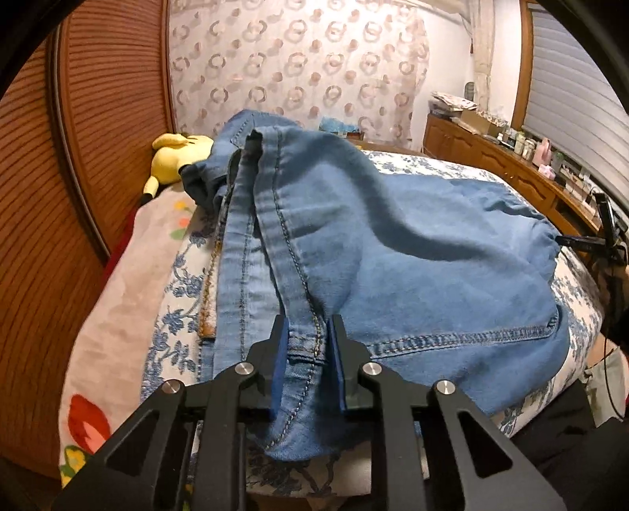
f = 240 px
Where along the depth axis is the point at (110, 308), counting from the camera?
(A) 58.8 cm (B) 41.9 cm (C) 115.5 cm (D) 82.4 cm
(B) 41.9 cm
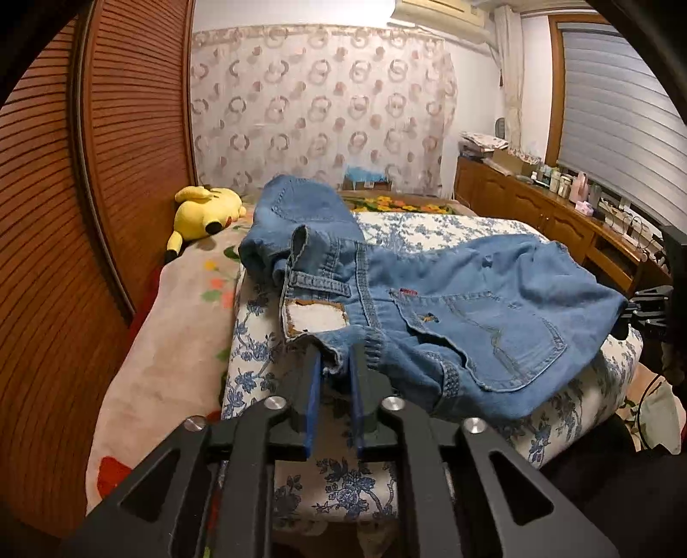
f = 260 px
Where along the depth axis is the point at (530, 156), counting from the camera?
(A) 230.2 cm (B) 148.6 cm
(B) 148.6 cm
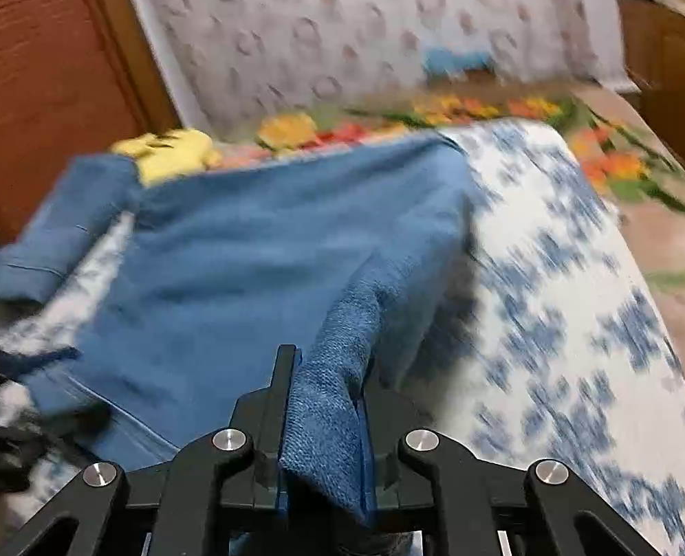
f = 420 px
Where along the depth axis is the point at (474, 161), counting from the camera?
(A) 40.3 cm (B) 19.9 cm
(A) 40.3 cm
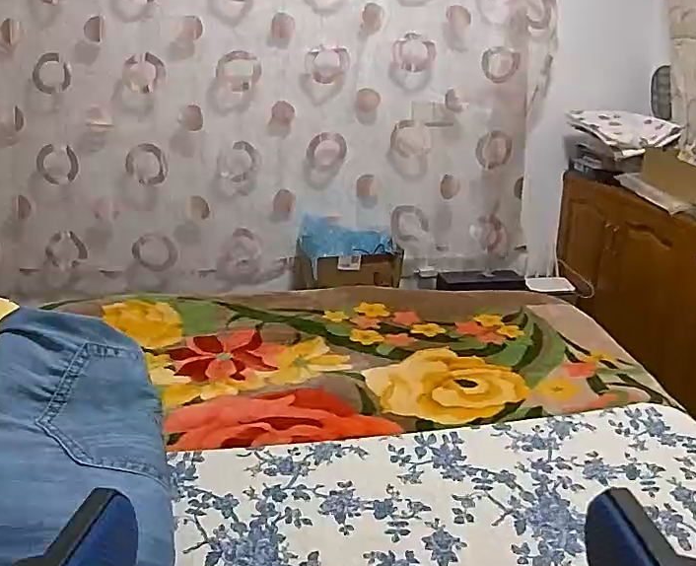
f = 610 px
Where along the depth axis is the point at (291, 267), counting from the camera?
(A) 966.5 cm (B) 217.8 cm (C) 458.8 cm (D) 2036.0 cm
(B) 217.8 cm
